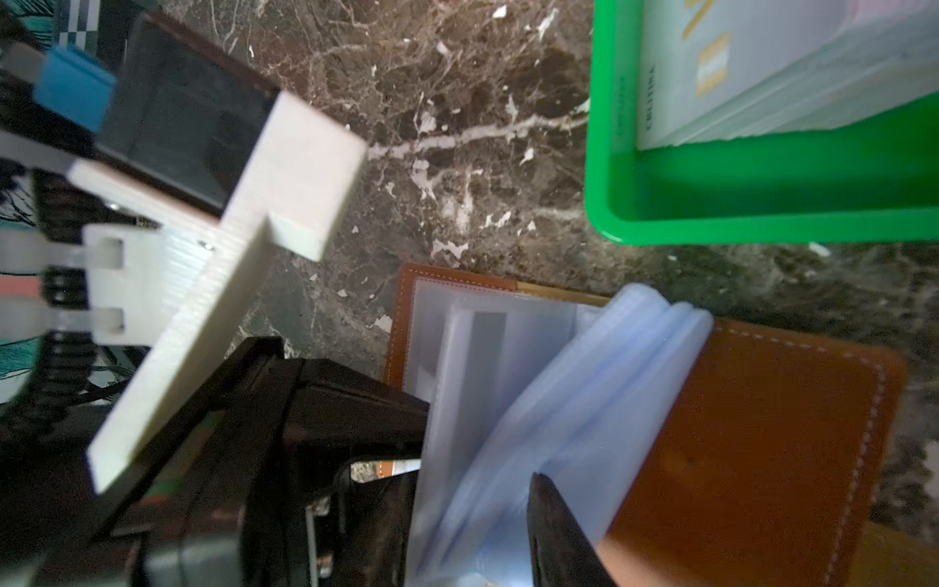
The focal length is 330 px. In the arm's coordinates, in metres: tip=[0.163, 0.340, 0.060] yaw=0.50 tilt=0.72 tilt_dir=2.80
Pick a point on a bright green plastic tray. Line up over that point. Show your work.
Bright green plastic tray: pixel (846, 184)
Where the gripper would land: (520, 441)
Offset right in the picture ≈ 0.095 m
Offset up in the picture ≈ 0.080 m
Picture right, in the arm's axes = (cos(yaw), sin(yaw)) = (cos(0.50), sin(0.50)) = (0.878, 0.479)
Picture up, in the arm's axes = (-sin(yaw), cos(yaw)) = (-0.479, 0.878)
Move = offset right × picture right + offset up × picture up = 0.095 × (0.878, 0.479) + 0.080 × (-0.479, 0.878) = (0.045, 0.116) m
Goal = tip + move = (0.163, 0.340) + (0.045, 0.116) = (0.208, 0.456) m
Distance to move = √(0.045² + 0.116²) = 0.124 m
Already lined up (within 0.02 m)? 0.124 ≥ 0.02, so no
